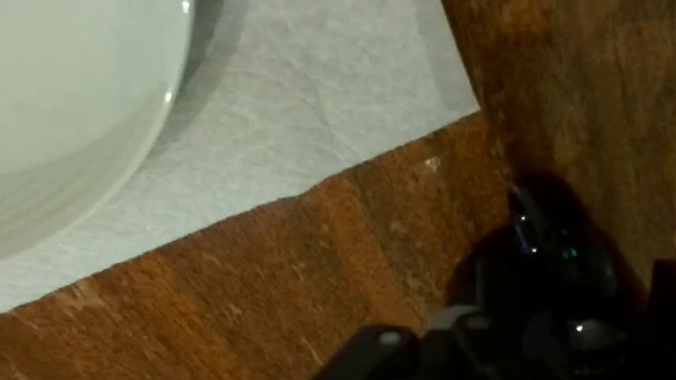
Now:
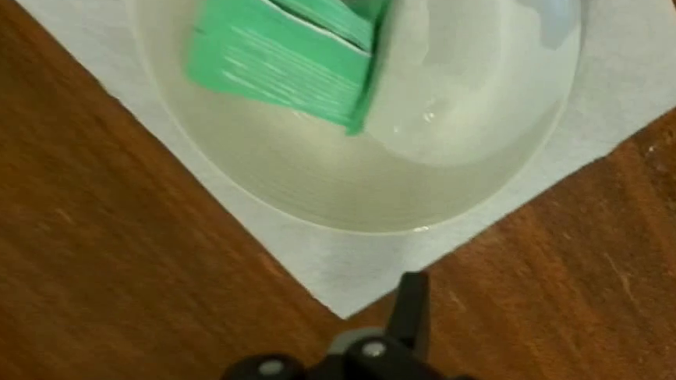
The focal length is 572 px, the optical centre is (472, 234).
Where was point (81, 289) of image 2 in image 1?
out of view
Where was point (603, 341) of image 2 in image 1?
out of view
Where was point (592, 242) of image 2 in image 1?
[280, 321]
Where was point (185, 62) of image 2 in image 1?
out of view
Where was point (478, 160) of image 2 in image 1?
[9, 172]
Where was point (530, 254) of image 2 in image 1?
[168, 329]
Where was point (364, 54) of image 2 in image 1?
out of view
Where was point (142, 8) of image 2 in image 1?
out of view
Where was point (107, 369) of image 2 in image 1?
out of view
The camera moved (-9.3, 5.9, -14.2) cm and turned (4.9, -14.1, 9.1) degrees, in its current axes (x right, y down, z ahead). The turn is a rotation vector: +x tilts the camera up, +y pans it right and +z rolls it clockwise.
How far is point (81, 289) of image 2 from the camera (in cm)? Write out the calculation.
Same point in image 1: out of view, so can't triangulate
Estimated depth ≈ 37.9 cm
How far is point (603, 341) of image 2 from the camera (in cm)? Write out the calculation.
Same point in image 1: out of view, so can't triangulate
Estimated depth ≈ 42.8 cm
